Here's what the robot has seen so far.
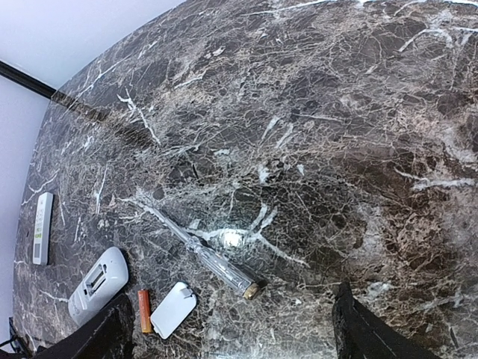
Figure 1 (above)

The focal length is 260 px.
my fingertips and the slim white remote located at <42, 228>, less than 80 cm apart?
yes

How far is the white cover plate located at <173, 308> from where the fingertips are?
14 cm

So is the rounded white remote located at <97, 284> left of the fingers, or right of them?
left

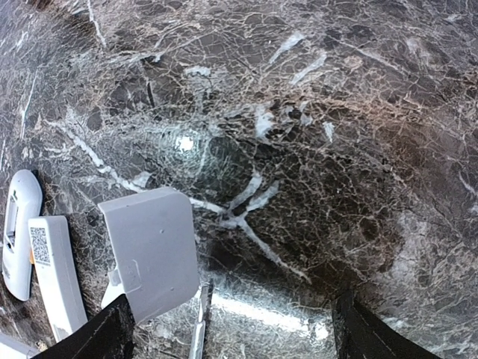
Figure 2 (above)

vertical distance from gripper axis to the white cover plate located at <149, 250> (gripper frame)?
2 cm up

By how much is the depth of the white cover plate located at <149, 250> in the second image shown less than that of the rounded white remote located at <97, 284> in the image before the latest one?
15 cm

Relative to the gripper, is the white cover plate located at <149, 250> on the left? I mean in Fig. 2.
yes

